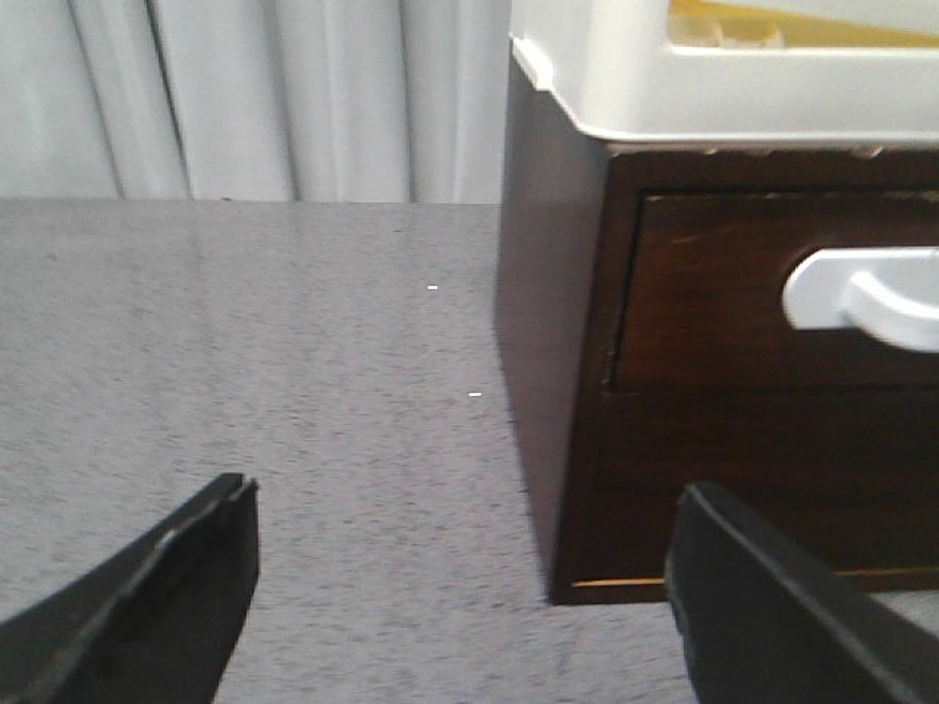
**Question:** Measure the sideways offset of the drawer at (715, 255) from the jaws. Measure in centimetres. No need to be exact.
**Answer:** right 9

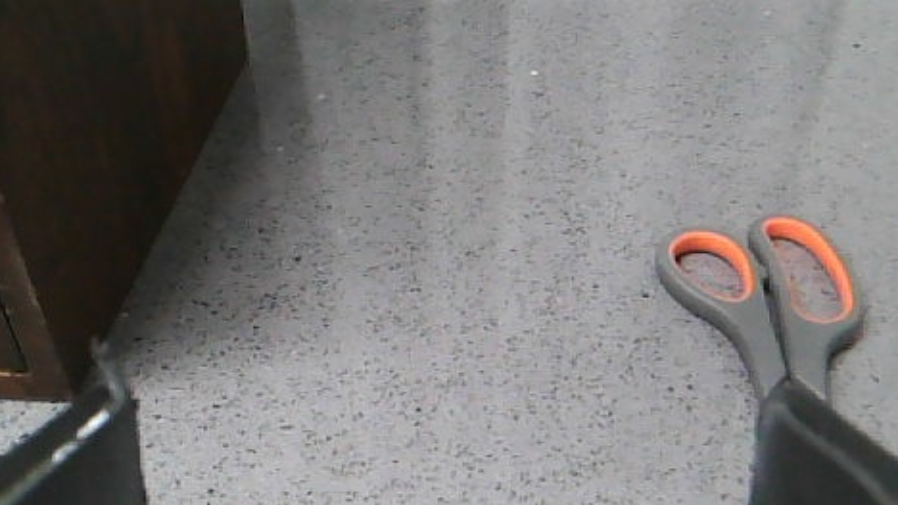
**Question:** Measure the sideways offset of the scissors at (795, 350) from the jaws. Measure in centimetres. No need to be exact.
**Answer:** right 13

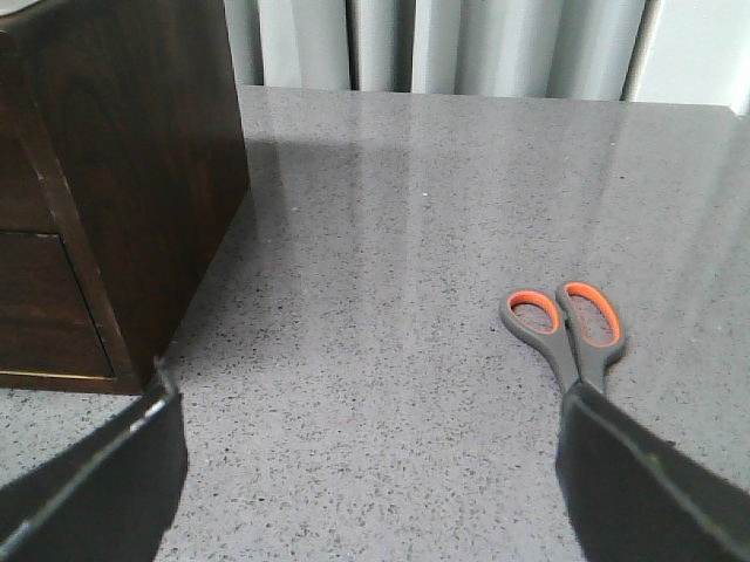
**Question:** Measure the sideways offset of the scissors at (577, 357) from the jaws. Measure in centimetres. No need to be exact.
**Answer:** right 13

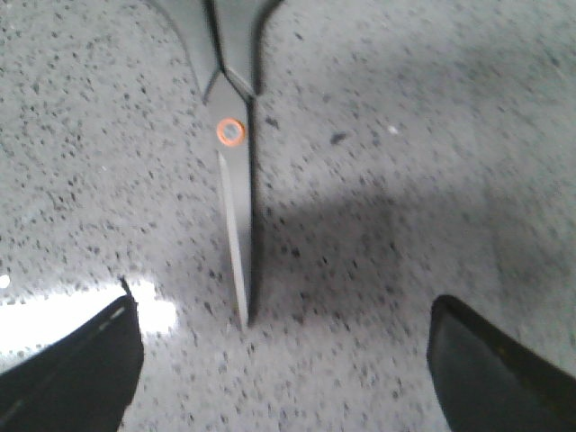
**Question:** Measure the sideways offset of the scissors at (219, 31) from the jaws. Measure in centimetres. No need to be exact.
**Answer:** left 3

